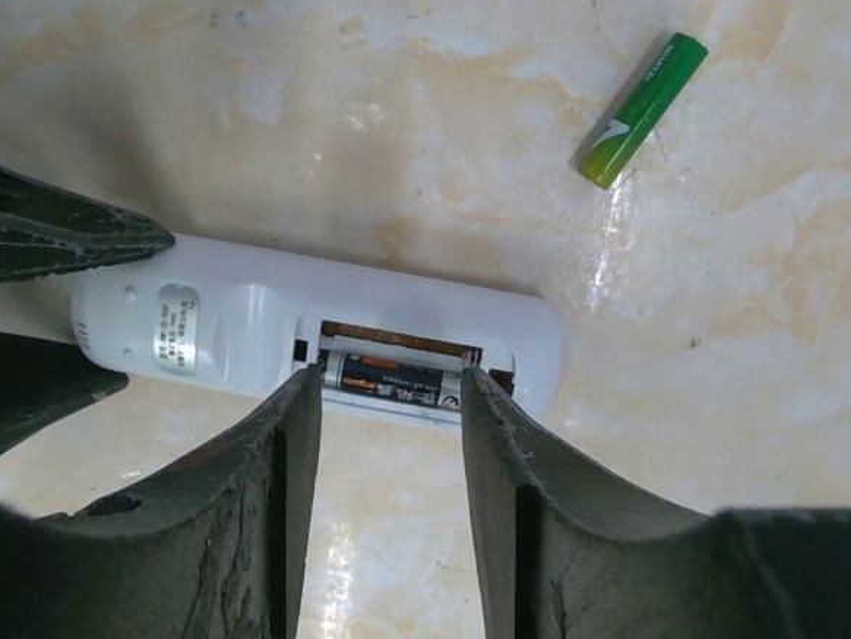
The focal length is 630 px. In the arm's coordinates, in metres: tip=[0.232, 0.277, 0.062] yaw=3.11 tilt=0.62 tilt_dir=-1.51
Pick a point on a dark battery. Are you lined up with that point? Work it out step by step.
Dark battery: at (373, 376)
Spot straight below the gripper: (397, 342)
Error right in the image: about -0.007 m
Error up in the image: about -0.009 m
Image right, in the arm's axes = (cos(yaw), sin(yaw)) = (cos(3.11), sin(3.11)) = (-1.000, 0.032)
Image up, in the arm's axes = (-sin(yaw), cos(yaw)) = (-0.032, -1.000)
Move = error right * image right + error up * image up = -0.007 * (-1.000, 0.032) + (-0.009) * (-0.032, -1.000) = (0.007, 0.009) m
Goal = tip + move = (0.232, 0.277) + (0.007, 0.009) = (0.239, 0.286) m
Length of the move = sqrt(0.007^2 + 0.009^2) = 0.011 m
Lined up (within 0.02 m)? 0.011 < 0.02, so yes
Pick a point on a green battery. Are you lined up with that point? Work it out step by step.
Green battery: at (676, 65)
Spot straight below the gripper: (397, 342)
Error right in the image: about 0.071 m
Error up in the image: about 0.074 m
Image right, in the arm's axes = (cos(yaw), sin(yaw)) = (cos(3.11), sin(3.11)) = (-1.000, 0.032)
Image up, in the arm's axes = (-sin(yaw), cos(yaw)) = (-0.032, -1.000)
Move = error right * image right + error up * image up = 0.071 * (-1.000, 0.032) + 0.074 * (-0.032, -1.000) = (-0.073, -0.072) m
Goal = tip + move = (0.232, 0.277) + (-0.073, -0.072) = (0.159, 0.205) m
Length of the move = sqrt((-0.073)^2 + (-0.072)^2) = 0.103 m
Lined up (within 0.02 m)? 0.103 >= 0.02, so no
